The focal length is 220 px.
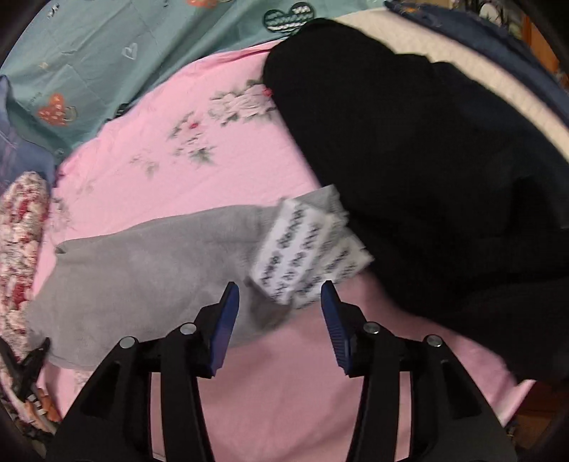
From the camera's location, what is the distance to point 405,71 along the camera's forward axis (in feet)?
0.64

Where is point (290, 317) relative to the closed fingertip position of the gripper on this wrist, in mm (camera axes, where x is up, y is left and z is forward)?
(-34, -6, 41)

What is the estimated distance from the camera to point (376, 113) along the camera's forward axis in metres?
0.21

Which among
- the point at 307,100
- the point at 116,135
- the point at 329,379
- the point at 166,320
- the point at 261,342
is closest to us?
the point at 329,379

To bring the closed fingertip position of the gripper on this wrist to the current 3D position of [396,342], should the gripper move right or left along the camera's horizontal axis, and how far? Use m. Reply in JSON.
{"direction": "right", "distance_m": 0.041}

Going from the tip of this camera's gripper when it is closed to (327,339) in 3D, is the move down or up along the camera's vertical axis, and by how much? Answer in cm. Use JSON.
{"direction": "down", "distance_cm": 4.8}

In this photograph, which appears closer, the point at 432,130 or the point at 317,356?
the point at 317,356

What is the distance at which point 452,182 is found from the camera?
150 mm

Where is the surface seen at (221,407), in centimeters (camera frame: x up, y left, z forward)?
(-15.1, 5.2, 13.8)

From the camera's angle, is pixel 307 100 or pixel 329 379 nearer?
pixel 329 379

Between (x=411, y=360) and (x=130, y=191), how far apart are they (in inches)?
16.34

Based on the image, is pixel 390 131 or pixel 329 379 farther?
pixel 390 131

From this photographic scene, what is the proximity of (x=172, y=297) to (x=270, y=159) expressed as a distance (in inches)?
7.79

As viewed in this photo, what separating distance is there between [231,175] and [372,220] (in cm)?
17.7

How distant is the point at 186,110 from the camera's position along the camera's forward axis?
1.191 feet

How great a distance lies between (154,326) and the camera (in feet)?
0.62

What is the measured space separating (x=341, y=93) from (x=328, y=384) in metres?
0.32

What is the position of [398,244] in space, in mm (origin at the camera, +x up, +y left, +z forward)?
(-11, -101, 172)

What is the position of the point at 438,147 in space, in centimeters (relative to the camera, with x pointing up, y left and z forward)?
(8.4, -15.5, 16.5)

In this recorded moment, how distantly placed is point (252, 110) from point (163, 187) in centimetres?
18.9

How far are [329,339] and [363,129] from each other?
214mm

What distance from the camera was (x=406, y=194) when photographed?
0.18m

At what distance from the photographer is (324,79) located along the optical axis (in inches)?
9.84

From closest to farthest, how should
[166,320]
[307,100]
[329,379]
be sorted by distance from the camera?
[329,379], [166,320], [307,100]

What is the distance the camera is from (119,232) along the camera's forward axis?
10.19 inches

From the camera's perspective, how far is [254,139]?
0.29 metres

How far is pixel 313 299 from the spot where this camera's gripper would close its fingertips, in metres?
0.05
